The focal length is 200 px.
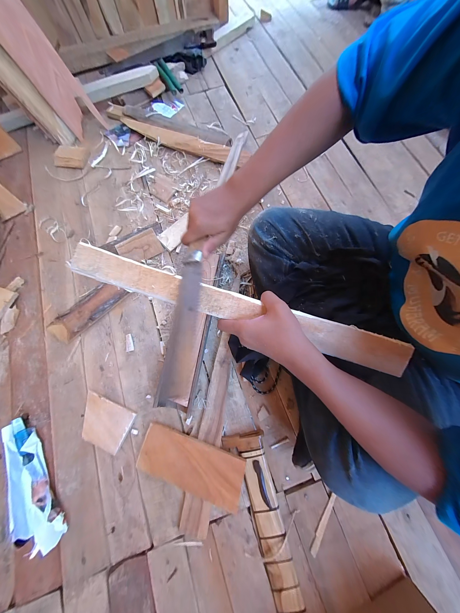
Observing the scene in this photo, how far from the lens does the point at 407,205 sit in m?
0.66

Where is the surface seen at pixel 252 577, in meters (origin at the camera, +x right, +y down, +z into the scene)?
(0.047, 0.561, 0.406)

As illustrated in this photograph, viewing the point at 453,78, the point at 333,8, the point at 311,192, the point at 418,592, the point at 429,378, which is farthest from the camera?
the point at 333,8

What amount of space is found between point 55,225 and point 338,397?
0.90 m

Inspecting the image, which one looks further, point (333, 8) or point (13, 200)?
point (333, 8)

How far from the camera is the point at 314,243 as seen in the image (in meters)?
0.40

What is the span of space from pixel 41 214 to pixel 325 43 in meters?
1.37

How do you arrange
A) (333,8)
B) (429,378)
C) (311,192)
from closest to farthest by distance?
(429,378) → (311,192) → (333,8)

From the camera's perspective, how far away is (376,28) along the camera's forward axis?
214 mm

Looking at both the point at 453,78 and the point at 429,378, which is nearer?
the point at 453,78

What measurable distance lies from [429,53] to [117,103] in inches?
43.17

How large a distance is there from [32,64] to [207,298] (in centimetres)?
101.0

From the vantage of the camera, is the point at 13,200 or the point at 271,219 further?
the point at 13,200

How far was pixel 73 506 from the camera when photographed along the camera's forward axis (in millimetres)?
434

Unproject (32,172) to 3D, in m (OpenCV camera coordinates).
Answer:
(-0.718, -0.488, 0.715)

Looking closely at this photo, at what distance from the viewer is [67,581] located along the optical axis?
0.41m

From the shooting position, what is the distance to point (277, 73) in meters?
0.83

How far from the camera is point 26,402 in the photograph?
0.51 meters

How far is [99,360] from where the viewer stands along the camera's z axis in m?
0.53

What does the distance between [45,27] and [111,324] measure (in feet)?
4.27

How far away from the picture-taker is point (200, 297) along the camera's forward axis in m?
0.29

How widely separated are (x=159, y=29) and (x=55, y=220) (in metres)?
1.04

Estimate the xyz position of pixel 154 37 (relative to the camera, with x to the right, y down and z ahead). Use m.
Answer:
(-0.344, -1.227, 0.893)
